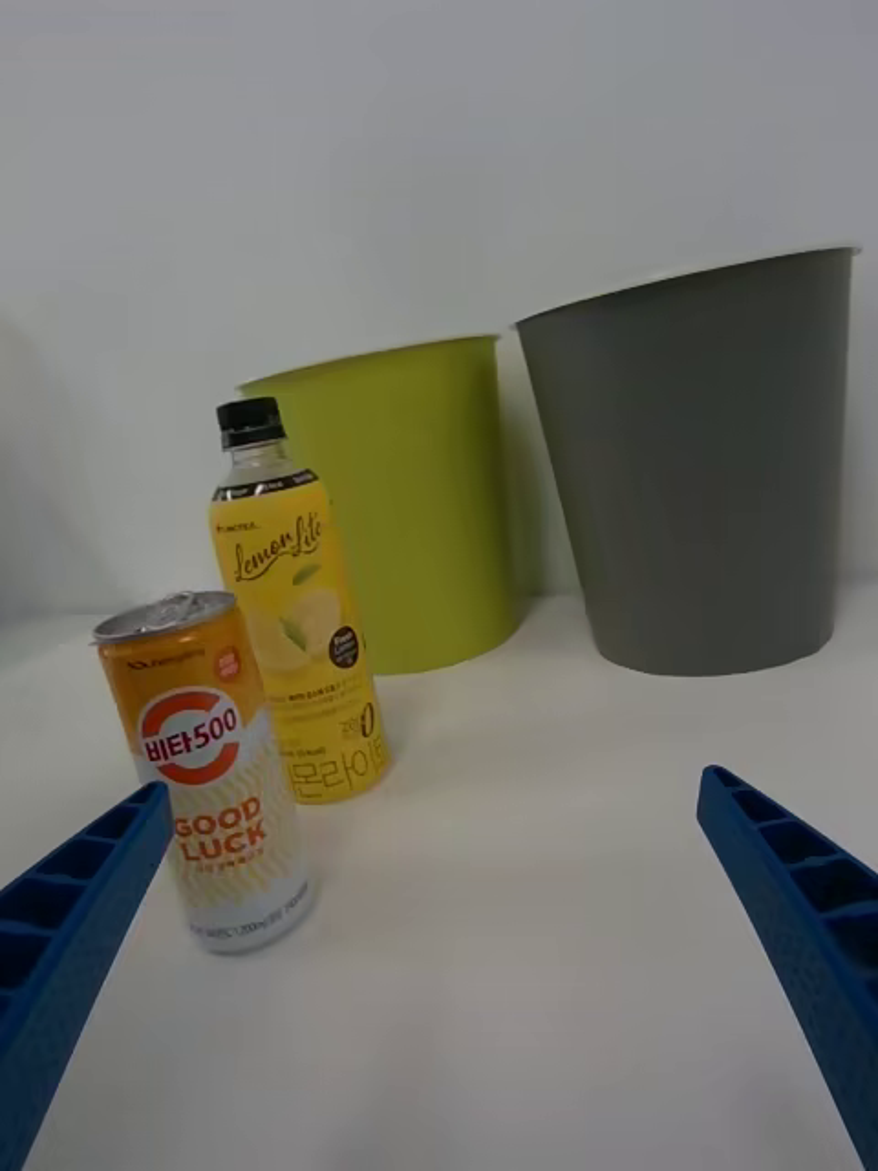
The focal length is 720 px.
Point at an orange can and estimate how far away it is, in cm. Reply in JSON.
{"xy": [214, 778], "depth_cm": 25.4}
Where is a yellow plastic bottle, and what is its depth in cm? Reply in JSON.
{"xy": [295, 612], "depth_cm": 34.5}
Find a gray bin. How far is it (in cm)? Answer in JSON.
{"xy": [703, 476], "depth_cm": 39.5}
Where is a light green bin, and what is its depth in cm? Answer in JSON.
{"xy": [410, 504], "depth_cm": 49.2}
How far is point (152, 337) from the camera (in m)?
0.76
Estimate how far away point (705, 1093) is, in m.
0.19
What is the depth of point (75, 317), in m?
0.80
